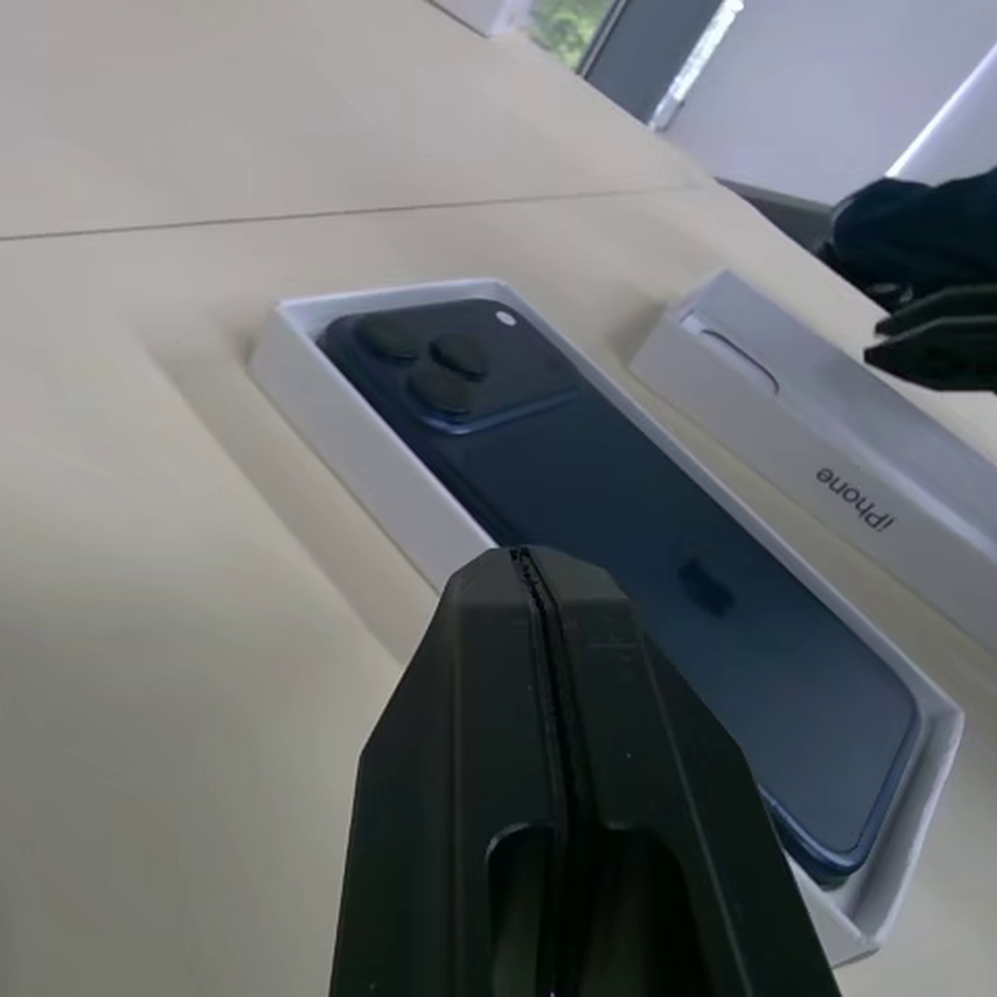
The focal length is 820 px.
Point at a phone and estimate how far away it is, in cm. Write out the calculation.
Pixel: (466, 379)
Endpoints: (413, 307), (887, 811)
Size in pixels = sqrt((887 - 413)^2 + (811 - 307)^2) = 692 px
Real size: about 15.6 cm
Distance from the camera = focal length * real size / size in pixels = 820 * 15.6 / 692 = 18.5 cm
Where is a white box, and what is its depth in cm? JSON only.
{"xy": [399, 493], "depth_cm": 17.2}
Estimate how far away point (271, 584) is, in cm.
15.4
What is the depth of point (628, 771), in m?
0.060
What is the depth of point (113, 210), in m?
0.210
